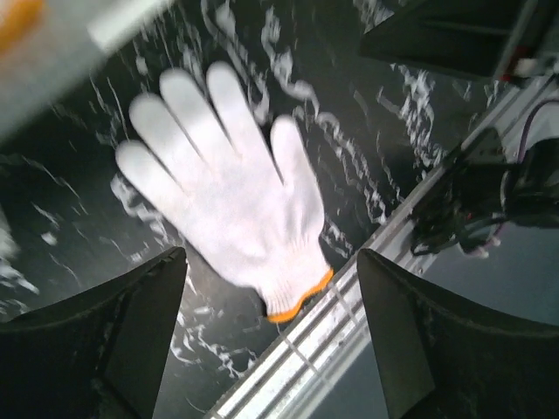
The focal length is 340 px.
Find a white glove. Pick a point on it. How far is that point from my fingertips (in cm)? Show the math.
Where the fingertips would meet: at (271, 255), depth ≈ 14.9 cm
White glove: at (247, 207), depth ≈ 29.2 cm
Forward = object depth - fingertip depth = 29.2 - 14.9 = 14.3 cm
Right of the fingertips ≈ -2.1 cm
Down from the fingertips ≈ -2.3 cm
Straight-line distance = sqrt(forward^2 + right^2 + down^2) = sqrt(14.3^2 + (-2.1)^2 + (-2.3)^2) = 14.6 cm
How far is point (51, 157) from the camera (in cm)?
22.3
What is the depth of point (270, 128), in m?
0.302
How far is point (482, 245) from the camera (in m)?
0.481
